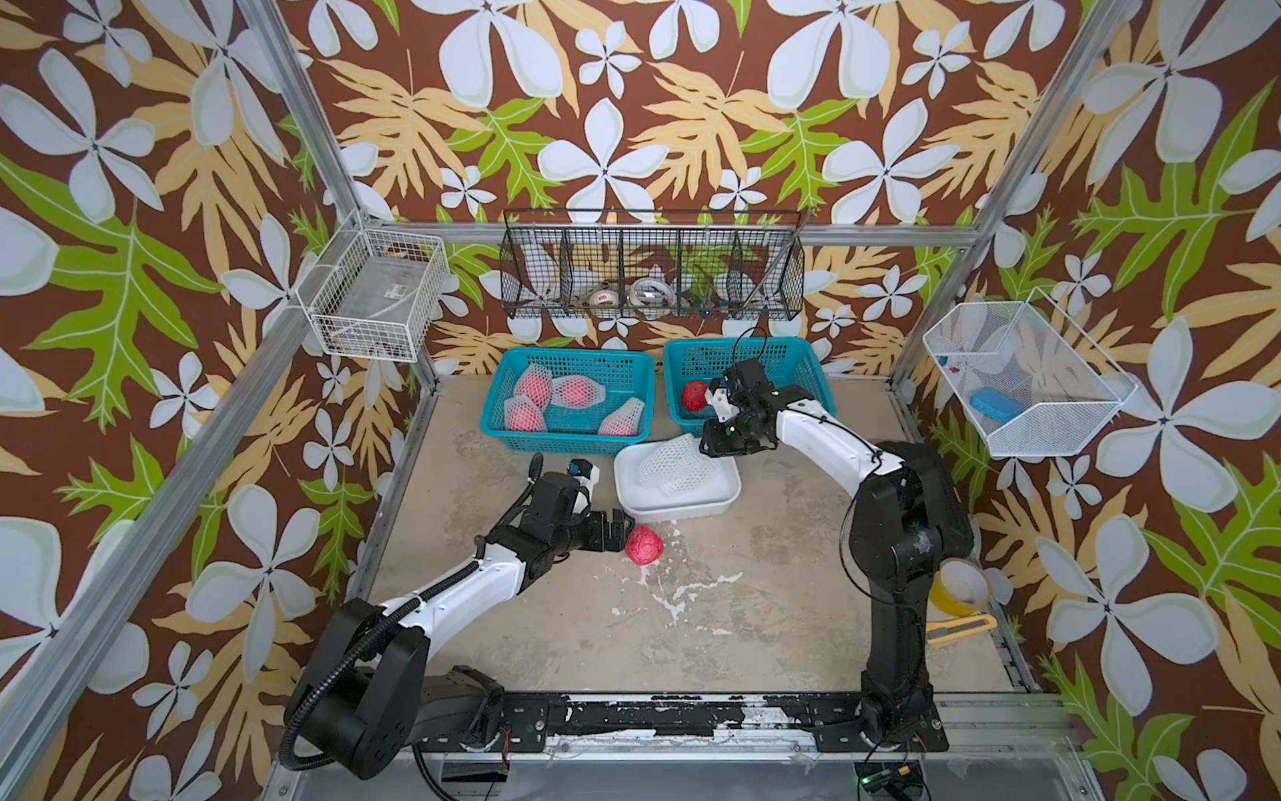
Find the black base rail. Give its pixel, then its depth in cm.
(836, 725), 75.4 cm
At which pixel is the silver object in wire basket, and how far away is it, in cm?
(650, 294), 98.4 cm
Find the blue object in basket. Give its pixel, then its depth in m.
(995, 404), 0.816 m
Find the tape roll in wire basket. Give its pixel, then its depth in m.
(604, 299), 0.976 m
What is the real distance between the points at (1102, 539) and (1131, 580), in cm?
6.7
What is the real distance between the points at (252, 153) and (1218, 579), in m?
1.343
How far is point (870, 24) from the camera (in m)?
0.710
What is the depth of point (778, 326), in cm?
116.1
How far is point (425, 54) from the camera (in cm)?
74.1
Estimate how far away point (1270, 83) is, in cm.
51.6
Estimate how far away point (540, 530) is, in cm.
68.4
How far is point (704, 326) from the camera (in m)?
1.158
